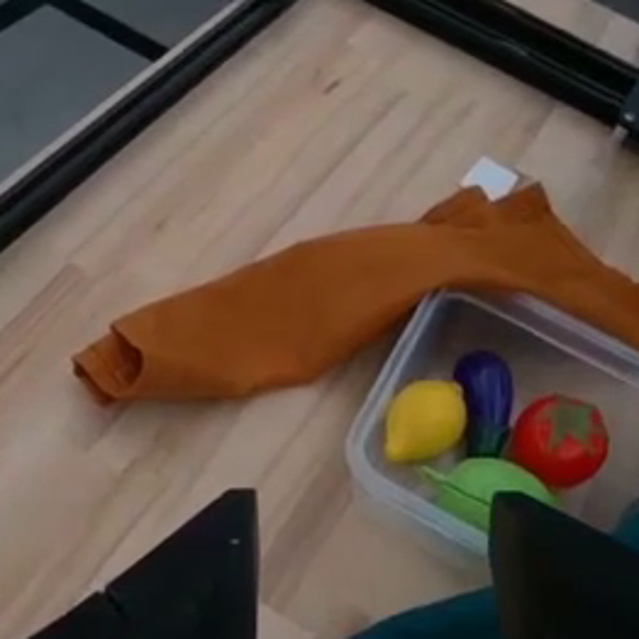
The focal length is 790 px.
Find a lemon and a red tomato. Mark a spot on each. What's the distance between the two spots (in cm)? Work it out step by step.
Lemon: at (428, 413), depth ≈ 45.6 cm
Red tomato: at (557, 449), depth ≈ 45.6 cm
Difference in the image plane ≈ 7.8 cm
Depth difference = 45.6 - 45.6 = 0.0 cm
Straight-line distance = √(difference in the image plane² + depth difference²) = √(7.8² + 0.0²) = 7.8 cm
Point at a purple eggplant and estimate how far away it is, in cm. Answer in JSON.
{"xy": [481, 374], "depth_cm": 48.7}
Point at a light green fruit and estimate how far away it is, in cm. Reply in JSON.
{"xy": [464, 486], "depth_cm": 43.5}
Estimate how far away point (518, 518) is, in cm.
9.5
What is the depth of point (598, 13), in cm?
80.0
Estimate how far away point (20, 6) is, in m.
2.067
